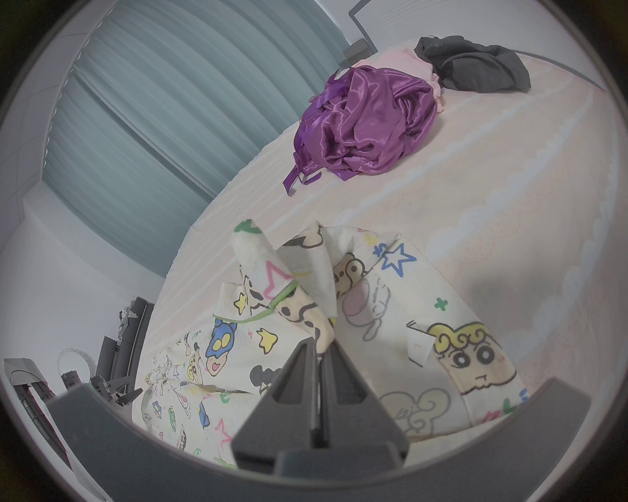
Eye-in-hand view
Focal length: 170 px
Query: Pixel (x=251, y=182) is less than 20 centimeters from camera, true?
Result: No
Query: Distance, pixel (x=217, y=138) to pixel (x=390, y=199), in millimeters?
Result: The estimated distance from pixel (x=390, y=199) to pixel (x=217, y=138) is 1515 millimeters.
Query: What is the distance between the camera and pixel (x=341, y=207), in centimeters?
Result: The distance between the lens and pixel (x=341, y=207) is 17.8 centimeters.
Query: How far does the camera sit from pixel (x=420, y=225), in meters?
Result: Seen from the camera, pixel (x=420, y=225) lies at a depth of 0.113 meters.
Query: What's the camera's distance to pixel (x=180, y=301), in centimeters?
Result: From where the picture was taken, pixel (x=180, y=301) is about 37.6 centimeters away.
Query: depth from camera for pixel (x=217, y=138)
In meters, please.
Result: Pixel (x=217, y=138) has a depth from the camera of 1.077 meters.
